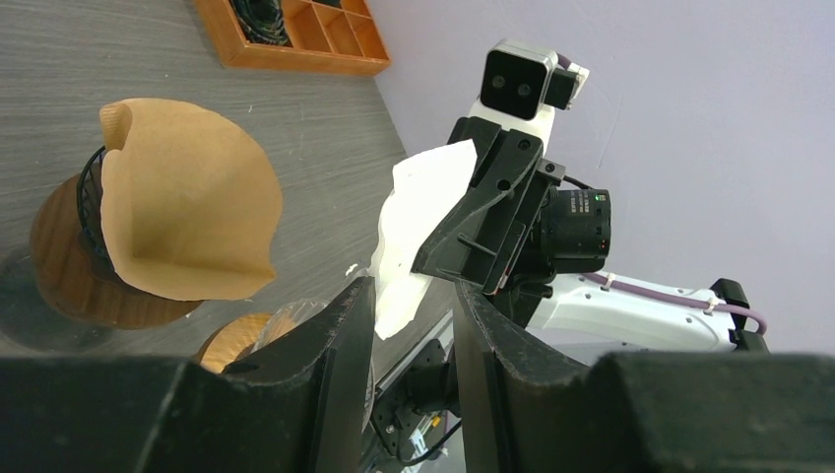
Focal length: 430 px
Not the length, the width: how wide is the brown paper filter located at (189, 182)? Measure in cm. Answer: 9.0
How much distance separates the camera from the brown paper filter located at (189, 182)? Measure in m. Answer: 0.250
